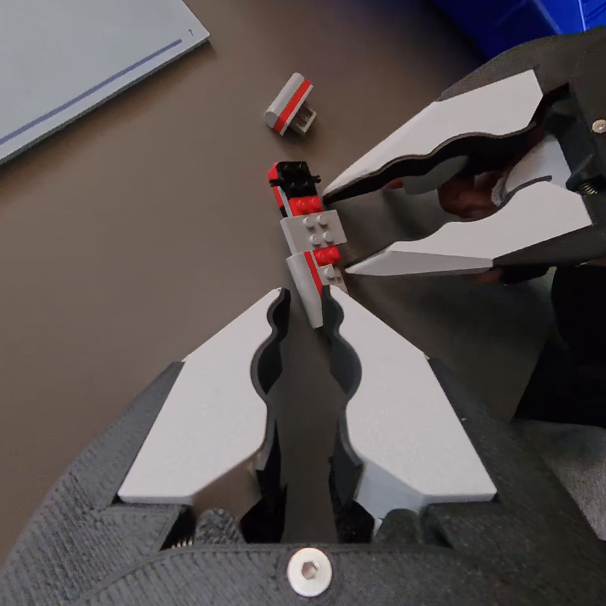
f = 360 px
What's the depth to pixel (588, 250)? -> ~14.5 cm
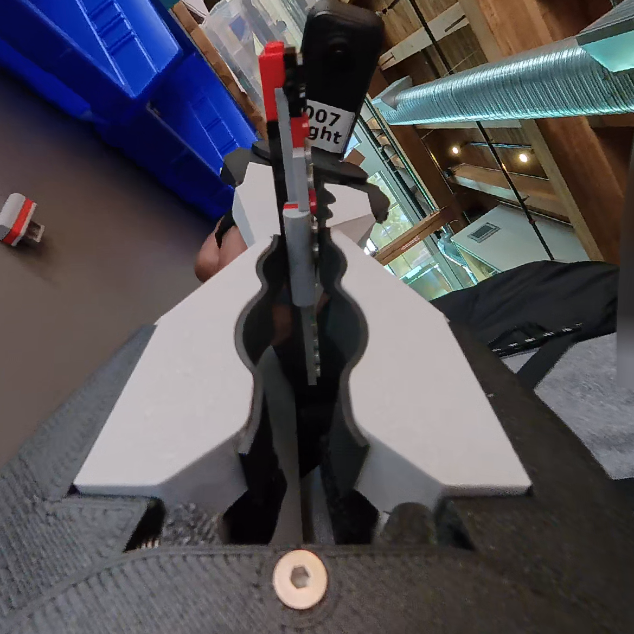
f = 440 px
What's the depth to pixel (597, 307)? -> ~37.8 cm
